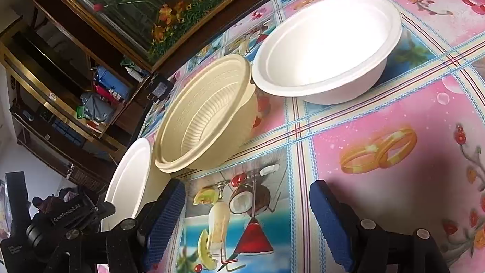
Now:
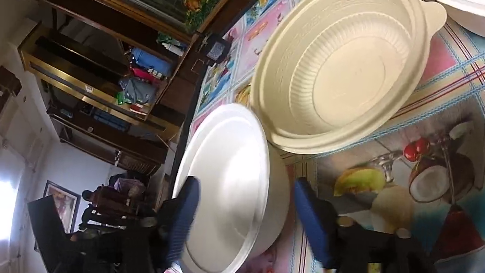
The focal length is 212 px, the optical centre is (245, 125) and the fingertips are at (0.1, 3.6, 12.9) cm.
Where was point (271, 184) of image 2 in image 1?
[146, 194]
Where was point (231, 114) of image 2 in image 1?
[143, 145]
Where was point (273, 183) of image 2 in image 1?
[148, 194]
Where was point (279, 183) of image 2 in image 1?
[154, 194]
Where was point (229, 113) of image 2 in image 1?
[143, 144]
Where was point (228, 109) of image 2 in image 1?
[143, 141]
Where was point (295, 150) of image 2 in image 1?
[163, 170]
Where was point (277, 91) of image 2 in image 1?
[174, 134]
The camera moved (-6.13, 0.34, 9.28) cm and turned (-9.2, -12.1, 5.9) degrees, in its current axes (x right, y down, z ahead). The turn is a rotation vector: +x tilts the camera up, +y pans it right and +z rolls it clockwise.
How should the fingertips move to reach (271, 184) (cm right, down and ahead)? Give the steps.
In image 1: (146, 194)
Lens distortion: too large to triangulate
Estimated depth ≈ 10.9 cm
Right of the camera = (x − centre x) × depth ÷ focal length = (271 − 245) × 10.9 ÷ 212 = 1.3 cm
Down from the camera = (y − centre y) × depth ÷ focal length = (184 − 125) × 10.9 ÷ 212 = 3.0 cm
From the fingertips = (right, down, depth) − fingertips = (1.3, 3.0, 10.9) − (0.1, 3.6, 12.9) = (1.2, -0.6, -2.0) cm
Would closing now pinch that exact spot? maybe
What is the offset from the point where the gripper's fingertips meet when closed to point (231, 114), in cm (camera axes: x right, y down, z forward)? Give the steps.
In image 1: (143, 145)
Lens distortion: too large to triangulate
Estimated depth ≈ 17.0 cm
Right of the camera = (x − centre x) × depth ÷ focal length = (231 − 245) × 17.0 ÷ 212 = -1.1 cm
Down from the camera = (y − centre y) × depth ÷ focal length = (114 − 125) × 17.0 ÷ 212 = -0.9 cm
From the fingertips = (right, down, depth) − fingertips = (-1.1, -0.9, 17.0) − (0.1, 3.6, 12.9) = (-1.2, -4.5, 4.1) cm
Would closing now pinch that exact spot? no
